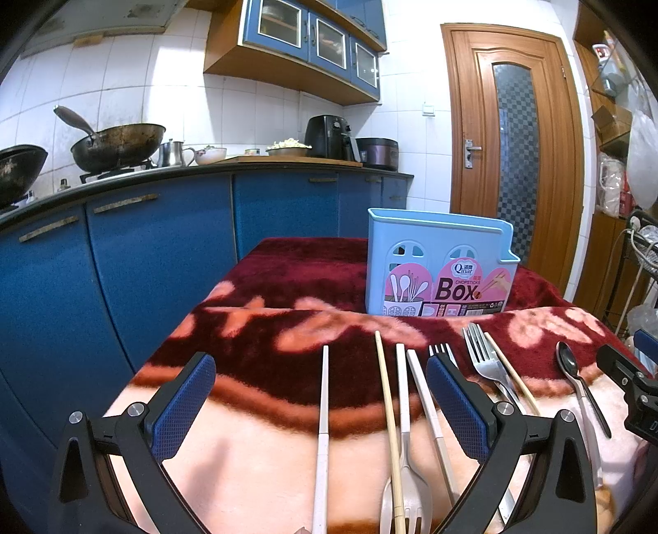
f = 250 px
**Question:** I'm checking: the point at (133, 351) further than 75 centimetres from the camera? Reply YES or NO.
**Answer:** NO

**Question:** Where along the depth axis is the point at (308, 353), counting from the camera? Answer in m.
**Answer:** I'd say 0.208 metres.

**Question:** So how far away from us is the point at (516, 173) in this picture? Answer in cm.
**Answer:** It's roughly 104.5 centimetres from the lens.

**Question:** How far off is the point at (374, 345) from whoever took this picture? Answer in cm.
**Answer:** Somewhere near 21.5 centimetres.

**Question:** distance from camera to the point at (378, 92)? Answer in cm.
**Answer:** Its depth is about 133.4 centimetres.

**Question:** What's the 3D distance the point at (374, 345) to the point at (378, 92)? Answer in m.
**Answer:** Best guess: 1.766 metres.

